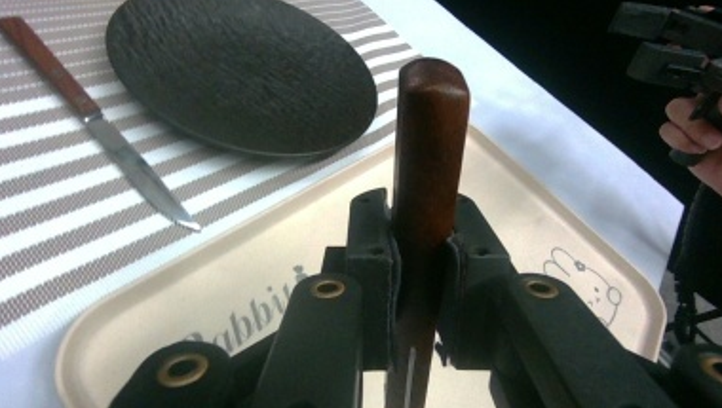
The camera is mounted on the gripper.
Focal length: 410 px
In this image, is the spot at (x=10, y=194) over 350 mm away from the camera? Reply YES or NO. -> NO.
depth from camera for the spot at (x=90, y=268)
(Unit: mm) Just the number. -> 217
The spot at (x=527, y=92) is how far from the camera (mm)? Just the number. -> 540
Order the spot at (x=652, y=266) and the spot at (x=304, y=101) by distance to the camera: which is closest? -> spot at (x=304, y=101)
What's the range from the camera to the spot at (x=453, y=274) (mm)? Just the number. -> 82
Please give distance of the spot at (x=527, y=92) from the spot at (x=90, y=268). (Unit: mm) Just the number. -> 518
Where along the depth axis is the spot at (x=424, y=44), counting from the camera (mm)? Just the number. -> 511
